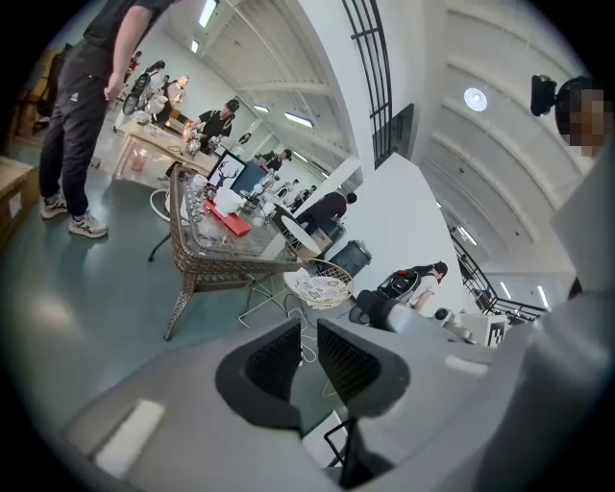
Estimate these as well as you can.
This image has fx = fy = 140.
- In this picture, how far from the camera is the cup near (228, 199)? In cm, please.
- It's 48.1 cm away.
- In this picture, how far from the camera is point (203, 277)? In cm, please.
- It's 61.5 cm away.
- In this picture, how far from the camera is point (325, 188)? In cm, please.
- It's 295.6 cm away.
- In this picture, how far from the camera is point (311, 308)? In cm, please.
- It's 174.5 cm away.
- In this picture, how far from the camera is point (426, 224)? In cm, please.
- It's 266.9 cm away.
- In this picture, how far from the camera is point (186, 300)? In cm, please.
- It's 49.0 cm away.
